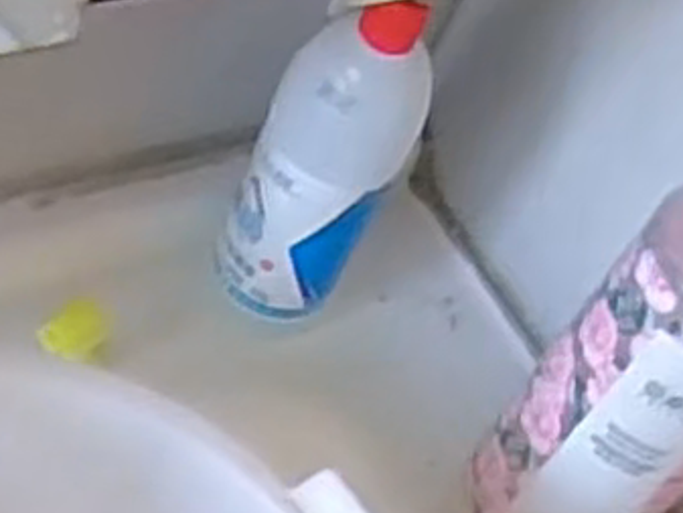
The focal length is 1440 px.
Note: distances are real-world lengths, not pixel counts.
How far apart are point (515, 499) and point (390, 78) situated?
0.649 feet

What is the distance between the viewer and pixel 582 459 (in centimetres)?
60.7

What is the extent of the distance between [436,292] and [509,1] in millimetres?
158

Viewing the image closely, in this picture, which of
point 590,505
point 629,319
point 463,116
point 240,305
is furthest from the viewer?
point 463,116

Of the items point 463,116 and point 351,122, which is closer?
point 351,122

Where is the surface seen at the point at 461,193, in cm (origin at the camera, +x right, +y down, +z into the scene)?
(6.4, -3.4, 78.0)

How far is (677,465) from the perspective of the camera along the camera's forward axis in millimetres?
592

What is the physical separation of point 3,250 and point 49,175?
0.137 ft

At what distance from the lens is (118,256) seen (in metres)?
0.684

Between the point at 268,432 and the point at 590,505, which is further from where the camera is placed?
the point at 268,432

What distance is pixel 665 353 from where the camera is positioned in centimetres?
55.0

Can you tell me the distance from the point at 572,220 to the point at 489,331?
81 mm

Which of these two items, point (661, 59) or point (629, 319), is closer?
point (629, 319)

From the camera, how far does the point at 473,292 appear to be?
0.770 metres

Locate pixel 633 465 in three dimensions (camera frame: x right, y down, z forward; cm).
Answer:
(11.9, 8.5, 59.8)

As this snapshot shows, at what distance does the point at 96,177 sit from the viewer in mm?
679

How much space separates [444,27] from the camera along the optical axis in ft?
2.497

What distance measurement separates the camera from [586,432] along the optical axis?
1.958ft

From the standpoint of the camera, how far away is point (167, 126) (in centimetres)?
67.5

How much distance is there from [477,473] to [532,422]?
0.056 meters

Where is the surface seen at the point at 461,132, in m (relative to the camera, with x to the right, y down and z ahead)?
(0.063, -0.066, 0.774)

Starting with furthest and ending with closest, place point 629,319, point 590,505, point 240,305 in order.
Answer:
point 240,305 > point 590,505 > point 629,319

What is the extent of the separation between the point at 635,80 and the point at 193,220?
0.705 feet
